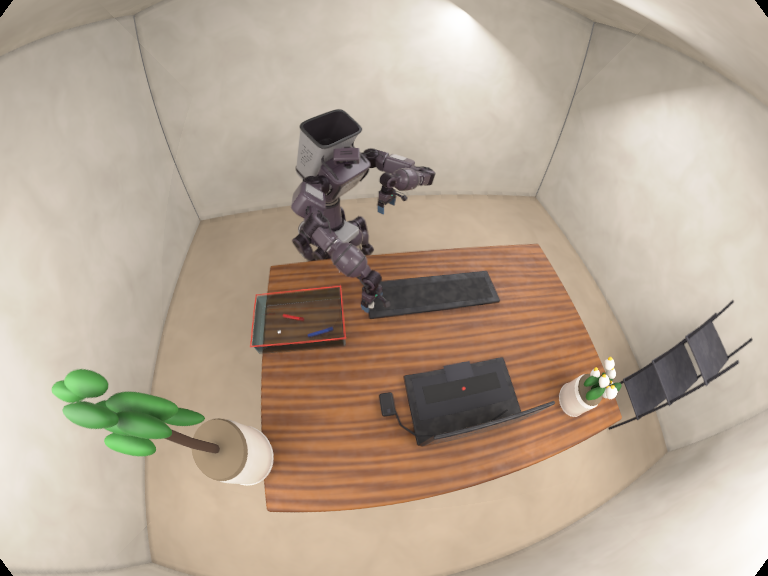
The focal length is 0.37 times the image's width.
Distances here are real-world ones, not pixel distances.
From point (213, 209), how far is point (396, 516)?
3.524 metres

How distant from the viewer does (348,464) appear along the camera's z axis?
0.971m

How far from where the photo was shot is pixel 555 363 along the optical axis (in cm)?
125.1

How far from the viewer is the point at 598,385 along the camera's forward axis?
94.5 centimetres

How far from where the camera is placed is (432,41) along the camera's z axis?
1829 mm

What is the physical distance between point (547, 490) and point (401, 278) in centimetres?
183.5

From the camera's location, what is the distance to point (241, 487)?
1390 millimetres

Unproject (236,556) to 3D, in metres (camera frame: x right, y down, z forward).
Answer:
(-0.967, 1.760, 1.067)

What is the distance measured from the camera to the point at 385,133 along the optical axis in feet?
8.468

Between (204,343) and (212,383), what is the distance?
1.245ft

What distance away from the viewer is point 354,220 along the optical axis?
2.113 m

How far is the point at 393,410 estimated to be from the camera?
3.597 feet

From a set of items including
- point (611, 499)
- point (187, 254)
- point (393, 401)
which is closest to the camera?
point (393, 401)

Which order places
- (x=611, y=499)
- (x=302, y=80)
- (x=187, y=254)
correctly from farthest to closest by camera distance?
(x=187, y=254) > (x=302, y=80) > (x=611, y=499)

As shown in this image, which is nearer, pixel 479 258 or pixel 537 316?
pixel 537 316

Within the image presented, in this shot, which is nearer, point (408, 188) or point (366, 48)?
point (408, 188)

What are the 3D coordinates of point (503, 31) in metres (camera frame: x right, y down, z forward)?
(1.129, -2.423, 1.718)

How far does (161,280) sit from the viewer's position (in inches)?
82.53

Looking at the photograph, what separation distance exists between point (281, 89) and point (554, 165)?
3272 mm

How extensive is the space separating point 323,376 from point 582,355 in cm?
137.4

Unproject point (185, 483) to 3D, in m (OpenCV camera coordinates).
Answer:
(-1.416, 1.394, 1.320)

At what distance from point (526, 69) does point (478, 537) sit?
4.035 metres
